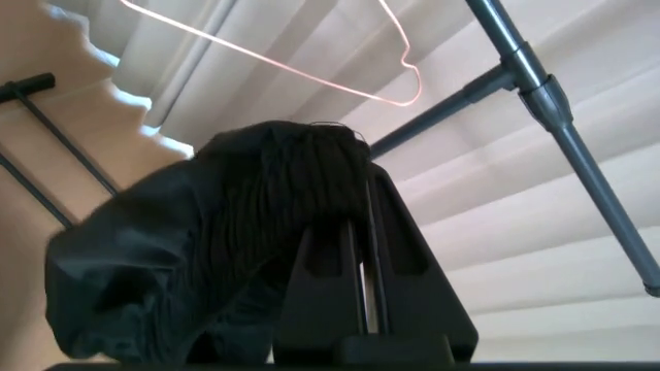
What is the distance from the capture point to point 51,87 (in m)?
1.088

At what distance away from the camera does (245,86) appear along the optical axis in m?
1.058

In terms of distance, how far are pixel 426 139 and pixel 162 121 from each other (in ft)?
3.295

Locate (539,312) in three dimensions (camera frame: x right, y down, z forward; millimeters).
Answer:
(659, 405, 1038)

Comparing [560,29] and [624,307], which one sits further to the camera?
[624,307]

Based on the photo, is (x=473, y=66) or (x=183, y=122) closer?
(x=473, y=66)

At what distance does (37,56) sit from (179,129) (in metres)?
0.488

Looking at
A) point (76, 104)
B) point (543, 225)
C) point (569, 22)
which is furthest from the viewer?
point (76, 104)

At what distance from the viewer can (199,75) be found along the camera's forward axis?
106.7 cm

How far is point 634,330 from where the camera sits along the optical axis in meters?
0.912

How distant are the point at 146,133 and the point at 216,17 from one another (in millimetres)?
581

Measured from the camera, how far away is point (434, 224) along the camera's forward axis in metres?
1.010

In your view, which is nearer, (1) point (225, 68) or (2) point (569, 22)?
(2) point (569, 22)

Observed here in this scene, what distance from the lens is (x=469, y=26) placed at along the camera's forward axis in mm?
648

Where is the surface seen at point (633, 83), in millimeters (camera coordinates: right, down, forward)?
(531, -174, 579)

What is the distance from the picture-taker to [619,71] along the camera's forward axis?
57.8cm

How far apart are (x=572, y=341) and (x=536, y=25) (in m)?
0.982

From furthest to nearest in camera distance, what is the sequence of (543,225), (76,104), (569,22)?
(76,104) > (543,225) > (569,22)

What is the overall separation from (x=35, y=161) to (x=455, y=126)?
3.973 feet

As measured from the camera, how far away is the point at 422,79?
77.6 cm

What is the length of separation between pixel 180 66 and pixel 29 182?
0.561 m

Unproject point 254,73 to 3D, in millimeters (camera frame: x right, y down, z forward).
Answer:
(-228, -334, 1014)

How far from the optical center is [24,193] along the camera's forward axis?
0.954m
